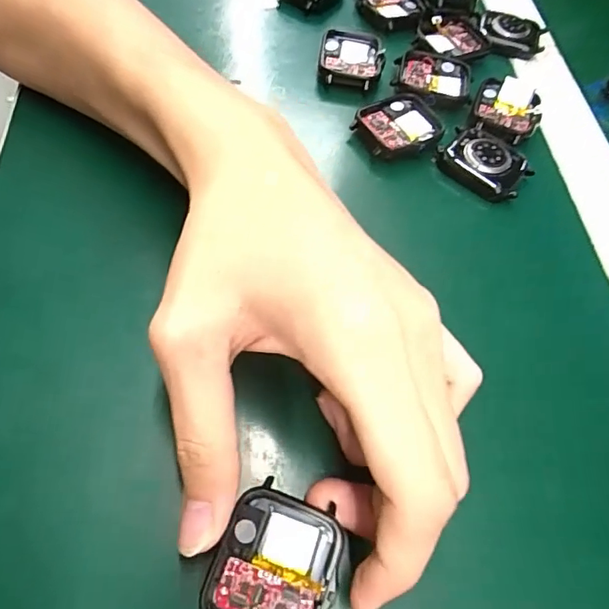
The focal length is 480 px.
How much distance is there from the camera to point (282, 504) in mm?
161

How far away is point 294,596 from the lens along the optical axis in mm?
152

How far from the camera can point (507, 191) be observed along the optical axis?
0.829 ft

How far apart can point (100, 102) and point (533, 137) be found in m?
0.229

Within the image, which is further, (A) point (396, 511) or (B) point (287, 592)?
(B) point (287, 592)

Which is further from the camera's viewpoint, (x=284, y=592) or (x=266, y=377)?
(x=266, y=377)

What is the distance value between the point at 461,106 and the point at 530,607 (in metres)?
0.269

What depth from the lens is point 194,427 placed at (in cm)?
14.8

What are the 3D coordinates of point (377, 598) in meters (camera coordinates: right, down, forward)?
(0.021, 0.084, 0.138)

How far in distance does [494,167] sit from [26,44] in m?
0.235

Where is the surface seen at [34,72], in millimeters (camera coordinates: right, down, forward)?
(-129, -111, 229)

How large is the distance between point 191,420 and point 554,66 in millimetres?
328

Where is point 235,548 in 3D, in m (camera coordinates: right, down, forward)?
(-0.023, 0.079, 0.157)

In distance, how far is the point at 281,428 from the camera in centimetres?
19.4

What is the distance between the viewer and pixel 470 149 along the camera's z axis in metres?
0.260

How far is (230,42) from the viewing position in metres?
0.303

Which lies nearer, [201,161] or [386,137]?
[201,161]

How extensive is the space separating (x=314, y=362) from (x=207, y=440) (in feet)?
0.140

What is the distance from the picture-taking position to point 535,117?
281 millimetres

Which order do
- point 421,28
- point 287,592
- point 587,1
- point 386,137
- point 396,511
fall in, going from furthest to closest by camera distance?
point 587,1, point 421,28, point 386,137, point 287,592, point 396,511

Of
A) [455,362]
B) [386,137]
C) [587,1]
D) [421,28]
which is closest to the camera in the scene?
[455,362]

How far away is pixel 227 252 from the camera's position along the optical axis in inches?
6.01

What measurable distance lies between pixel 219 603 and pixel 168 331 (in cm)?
8.7
